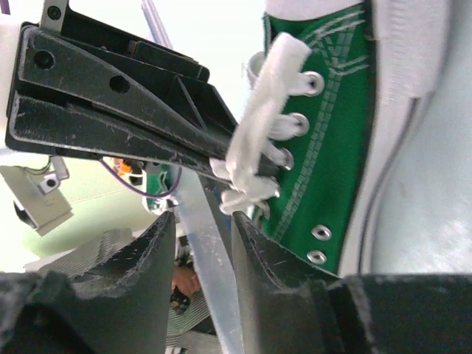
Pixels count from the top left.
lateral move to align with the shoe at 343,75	54 mm to the right
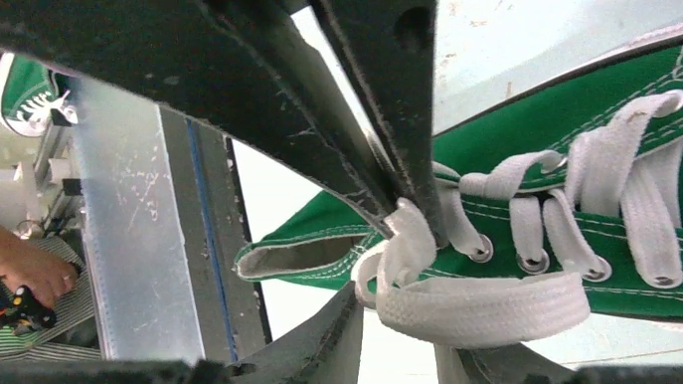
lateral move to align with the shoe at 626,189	64 mm to the right
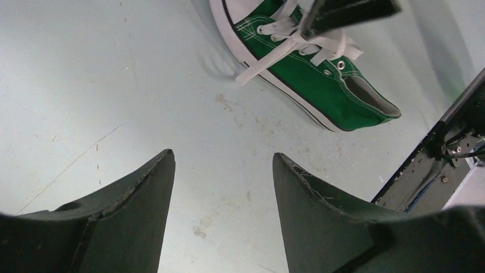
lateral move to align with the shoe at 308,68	93 mm to the right
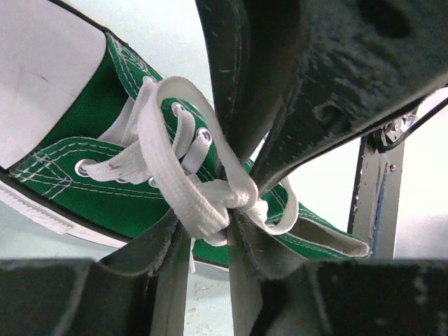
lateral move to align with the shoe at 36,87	63 mm to the left
